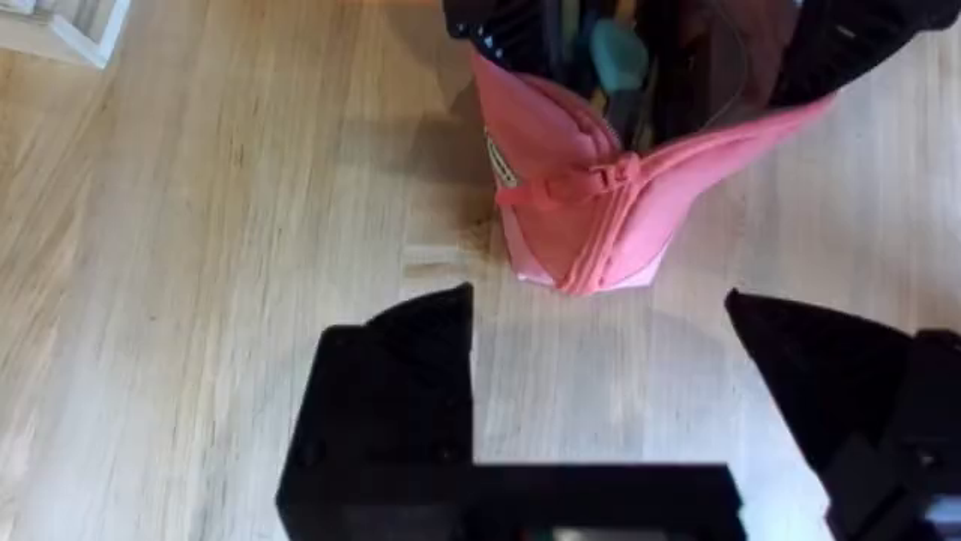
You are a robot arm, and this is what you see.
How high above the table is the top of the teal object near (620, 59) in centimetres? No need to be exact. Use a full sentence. The top of the teal object near (620, 59) is 4 centimeters above the table.
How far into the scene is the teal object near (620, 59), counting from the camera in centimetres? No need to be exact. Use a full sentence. From where the picture was taken, the teal object near (620, 59) is about 28 centimeters away.
